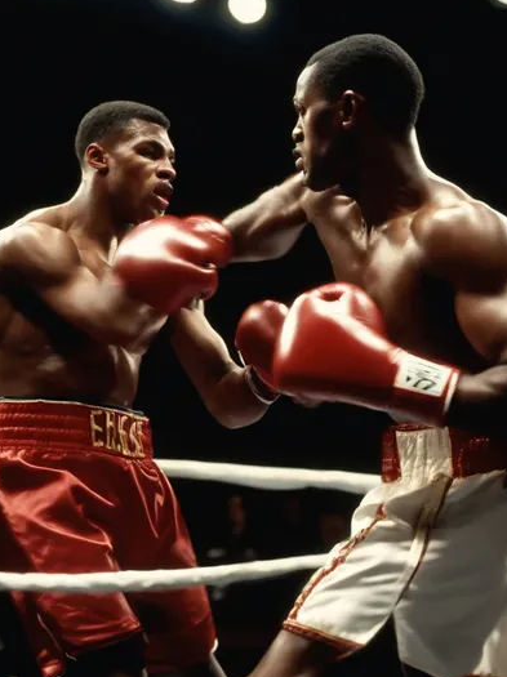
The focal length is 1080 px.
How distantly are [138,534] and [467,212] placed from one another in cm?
92

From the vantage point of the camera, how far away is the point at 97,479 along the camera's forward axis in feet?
6.56

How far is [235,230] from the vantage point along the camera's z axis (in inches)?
86.5

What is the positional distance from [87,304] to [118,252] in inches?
4.4

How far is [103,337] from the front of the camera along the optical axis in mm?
1965

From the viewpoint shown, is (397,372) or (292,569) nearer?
(397,372)

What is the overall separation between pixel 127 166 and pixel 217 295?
347cm

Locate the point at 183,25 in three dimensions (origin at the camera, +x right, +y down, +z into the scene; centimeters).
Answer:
(-33, -149, 511)

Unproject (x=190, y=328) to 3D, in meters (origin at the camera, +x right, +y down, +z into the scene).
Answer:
(-0.14, -0.02, 2.46)

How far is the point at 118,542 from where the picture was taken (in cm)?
204

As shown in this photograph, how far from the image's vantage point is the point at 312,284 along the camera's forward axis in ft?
19.0

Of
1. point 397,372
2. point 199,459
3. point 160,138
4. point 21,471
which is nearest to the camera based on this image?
point 397,372

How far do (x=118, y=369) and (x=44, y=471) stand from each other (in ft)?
0.89

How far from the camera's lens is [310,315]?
61.9 inches

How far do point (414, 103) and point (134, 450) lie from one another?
0.86 metres

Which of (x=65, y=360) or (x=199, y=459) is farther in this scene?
(x=199, y=459)

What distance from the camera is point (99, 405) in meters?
2.06

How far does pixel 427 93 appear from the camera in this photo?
5078mm

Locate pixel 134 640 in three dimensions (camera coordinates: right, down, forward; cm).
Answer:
(-21, 52, 186)

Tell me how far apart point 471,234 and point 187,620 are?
103 centimetres

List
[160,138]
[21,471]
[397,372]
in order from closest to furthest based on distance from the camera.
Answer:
1. [397,372]
2. [21,471]
3. [160,138]

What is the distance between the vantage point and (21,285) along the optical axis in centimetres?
205

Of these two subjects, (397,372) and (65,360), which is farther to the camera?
(65,360)
